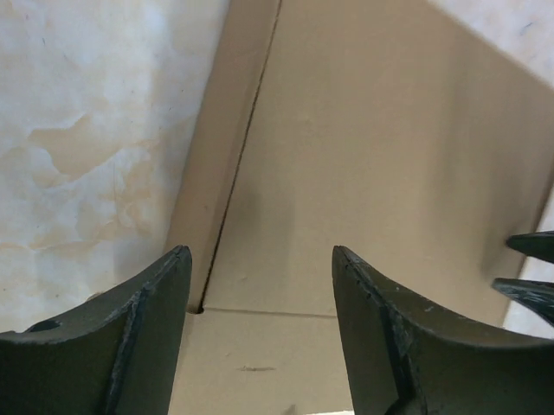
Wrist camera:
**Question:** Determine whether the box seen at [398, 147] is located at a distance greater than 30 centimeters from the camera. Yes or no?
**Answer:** No

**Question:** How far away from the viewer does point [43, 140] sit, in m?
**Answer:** 0.182

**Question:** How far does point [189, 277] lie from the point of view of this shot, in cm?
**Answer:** 14.4

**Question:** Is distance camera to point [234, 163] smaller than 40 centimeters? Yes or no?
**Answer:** Yes

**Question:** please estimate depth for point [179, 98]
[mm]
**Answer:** 209

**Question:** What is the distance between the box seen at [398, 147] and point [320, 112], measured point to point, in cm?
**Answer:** 5.6

